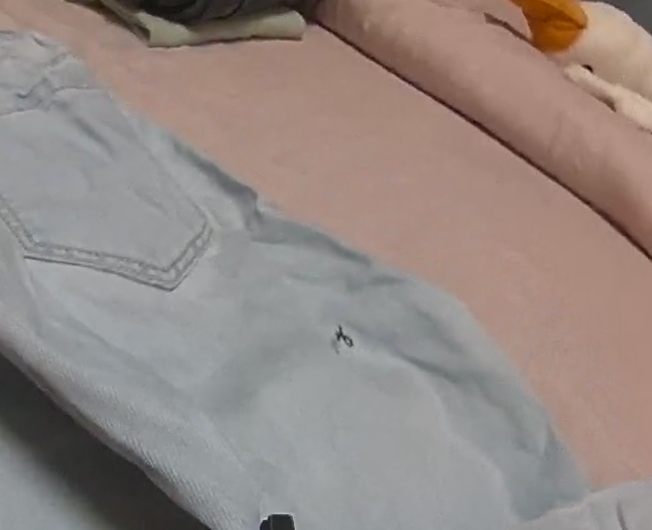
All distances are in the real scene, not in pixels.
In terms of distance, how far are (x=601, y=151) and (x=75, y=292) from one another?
50.2 centimetres

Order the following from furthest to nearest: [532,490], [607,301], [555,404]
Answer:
[607,301]
[555,404]
[532,490]

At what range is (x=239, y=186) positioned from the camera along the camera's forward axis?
288mm

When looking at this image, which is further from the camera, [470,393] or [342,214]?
[342,214]

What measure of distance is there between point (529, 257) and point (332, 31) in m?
0.353

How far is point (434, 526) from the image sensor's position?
201 millimetres

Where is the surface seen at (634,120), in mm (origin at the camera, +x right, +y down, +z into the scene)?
(341, -171, 613)

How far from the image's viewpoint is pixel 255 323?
0.776 ft

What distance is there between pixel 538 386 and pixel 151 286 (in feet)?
0.653

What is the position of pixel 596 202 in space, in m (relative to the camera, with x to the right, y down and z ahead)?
(0.259, -0.067, 0.552)

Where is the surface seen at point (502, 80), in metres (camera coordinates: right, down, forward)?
(0.172, -0.182, 0.566)

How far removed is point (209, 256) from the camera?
25.2 cm

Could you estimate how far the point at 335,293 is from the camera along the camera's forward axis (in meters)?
0.268

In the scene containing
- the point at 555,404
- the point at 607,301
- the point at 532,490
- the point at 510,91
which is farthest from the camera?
the point at 510,91

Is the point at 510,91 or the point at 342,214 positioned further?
the point at 510,91

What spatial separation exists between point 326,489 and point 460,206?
10.96 inches

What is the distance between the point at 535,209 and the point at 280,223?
0.289 metres

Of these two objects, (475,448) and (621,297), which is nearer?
(475,448)

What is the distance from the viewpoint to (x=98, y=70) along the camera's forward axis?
0.379 meters

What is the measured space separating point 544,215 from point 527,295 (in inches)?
5.71

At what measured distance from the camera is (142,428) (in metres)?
0.124

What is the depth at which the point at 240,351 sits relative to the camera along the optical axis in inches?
8.74

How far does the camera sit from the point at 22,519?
0.482 ft
